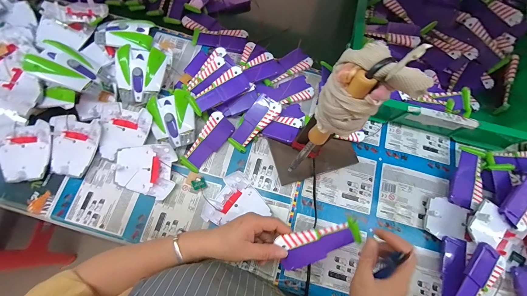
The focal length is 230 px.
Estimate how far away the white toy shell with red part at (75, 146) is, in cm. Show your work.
Edges: (75, 116), (75, 177)
Real size ≈ 11.6 cm
Size in the image = 177 - 116 = 61 px
Distance from the camera = focal length · real size / size in the image = 230 · 11.6 / 61 = 43.7 cm
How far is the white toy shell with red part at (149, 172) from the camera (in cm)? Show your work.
Edges: (115, 161), (177, 160)
Real size ≈ 11.5 cm
Size in the image = √((177 - 115)² + (161 - 160)²) = 62 px
Distance from the camera = focal length · real size / size in the image = 230 · 11.5 / 62 = 42.7 cm
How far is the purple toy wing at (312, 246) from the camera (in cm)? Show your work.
Edges: (280, 261), (361, 238)
Real size ≈ 12.0 cm
Size in the image = √((361 - 280)² + (261 - 238)²) = 84 px
Distance from the camera = focal length · real size / size in the image = 230 · 12.0 / 84 = 32.9 cm
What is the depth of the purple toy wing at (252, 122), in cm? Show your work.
Edges: (273, 100), (234, 146)
Real size ≈ 12.2 cm
Size in the image = √((273 - 234)² + (146 - 100)²) = 60 px
Distance from the camera = focal length · real size / size in the image = 230 · 12.2 / 60 = 46.8 cm
